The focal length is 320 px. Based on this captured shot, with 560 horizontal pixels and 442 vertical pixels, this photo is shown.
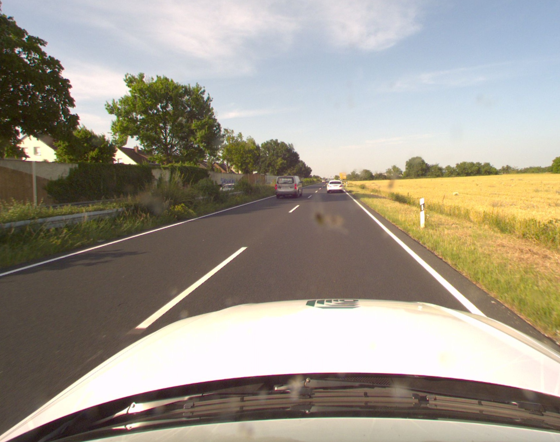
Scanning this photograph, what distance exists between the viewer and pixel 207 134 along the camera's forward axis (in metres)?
47.0

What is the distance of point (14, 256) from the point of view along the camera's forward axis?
7.48 m

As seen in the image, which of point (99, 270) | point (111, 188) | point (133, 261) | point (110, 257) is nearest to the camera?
point (99, 270)

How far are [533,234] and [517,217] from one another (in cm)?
141

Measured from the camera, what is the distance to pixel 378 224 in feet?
33.4

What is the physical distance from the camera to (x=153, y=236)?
957 centimetres

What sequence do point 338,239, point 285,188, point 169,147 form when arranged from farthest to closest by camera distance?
point 169,147 → point 285,188 → point 338,239

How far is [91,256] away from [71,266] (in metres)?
0.87

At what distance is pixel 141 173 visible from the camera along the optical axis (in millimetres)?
34624

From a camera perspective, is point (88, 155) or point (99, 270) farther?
point (88, 155)

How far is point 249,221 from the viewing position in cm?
1210

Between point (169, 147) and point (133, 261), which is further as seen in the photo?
point (169, 147)

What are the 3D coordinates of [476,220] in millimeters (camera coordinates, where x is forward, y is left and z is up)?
(13803, -9133, -57)

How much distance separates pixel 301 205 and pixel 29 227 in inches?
503

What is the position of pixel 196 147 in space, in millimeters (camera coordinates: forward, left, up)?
(53436, 13184, 11929)

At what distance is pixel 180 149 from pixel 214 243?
53588 millimetres

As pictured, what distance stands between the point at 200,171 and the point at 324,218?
3956cm

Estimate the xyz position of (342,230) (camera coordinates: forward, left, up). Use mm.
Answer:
(9487, -1915, -285)

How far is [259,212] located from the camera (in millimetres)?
15626

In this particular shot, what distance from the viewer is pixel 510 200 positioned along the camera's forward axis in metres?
19.4

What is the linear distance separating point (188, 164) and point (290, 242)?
4094 cm

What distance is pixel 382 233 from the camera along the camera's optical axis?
872cm

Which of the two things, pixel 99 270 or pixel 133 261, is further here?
pixel 133 261
